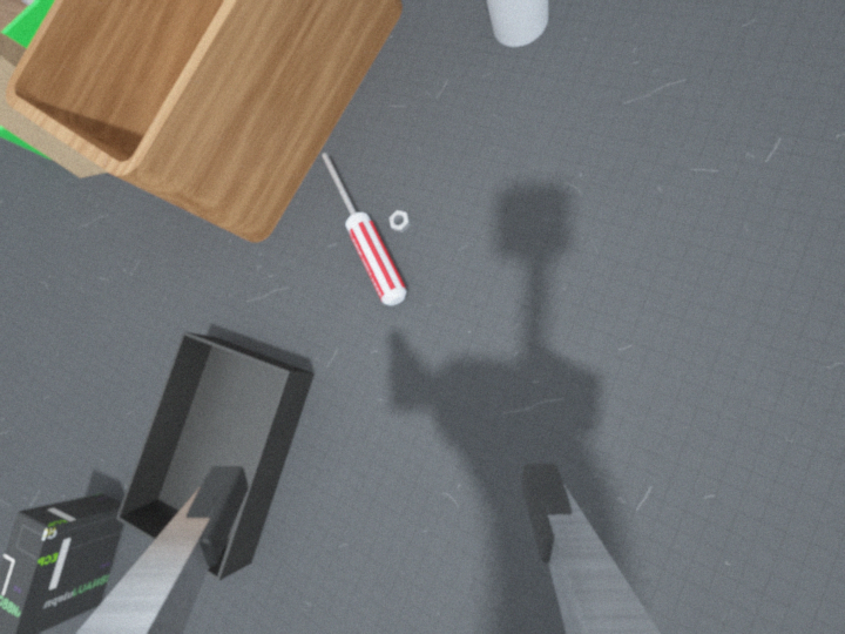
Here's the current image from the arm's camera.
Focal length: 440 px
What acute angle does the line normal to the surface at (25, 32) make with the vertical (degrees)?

About 90 deg.

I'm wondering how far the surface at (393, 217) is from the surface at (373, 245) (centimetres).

About 2.8 cm.

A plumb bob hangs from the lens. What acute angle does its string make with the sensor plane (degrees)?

About 70 deg.

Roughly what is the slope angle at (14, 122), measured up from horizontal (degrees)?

About 78 deg.

